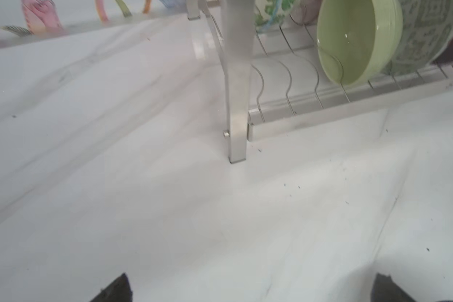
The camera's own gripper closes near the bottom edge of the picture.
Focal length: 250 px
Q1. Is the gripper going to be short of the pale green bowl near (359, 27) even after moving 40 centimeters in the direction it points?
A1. no

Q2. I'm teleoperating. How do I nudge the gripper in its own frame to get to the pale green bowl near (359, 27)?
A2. right 13.3 centimeters, then up 8.0 centimeters, then forward 26.6 centimeters

